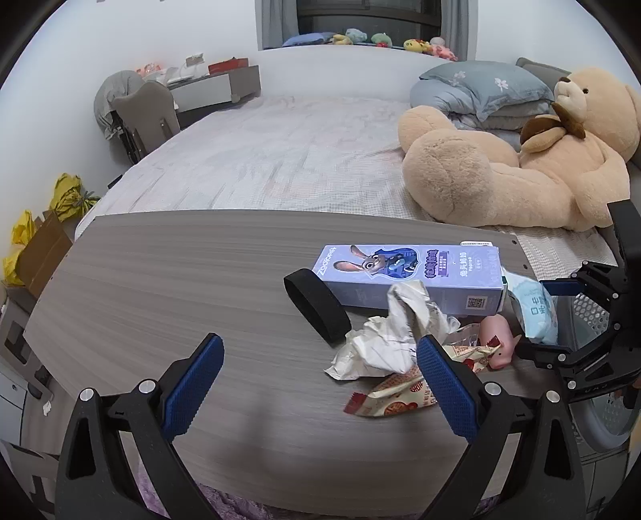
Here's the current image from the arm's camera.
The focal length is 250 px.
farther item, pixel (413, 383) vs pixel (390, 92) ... pixel (390, 92)
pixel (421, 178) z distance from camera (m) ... 0.365
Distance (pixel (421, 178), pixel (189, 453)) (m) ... 0.461
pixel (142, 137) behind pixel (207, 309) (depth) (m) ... 0.825
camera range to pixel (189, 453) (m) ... 0.127
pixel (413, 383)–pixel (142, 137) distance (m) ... 1.696
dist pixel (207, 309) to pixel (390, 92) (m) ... 1.692
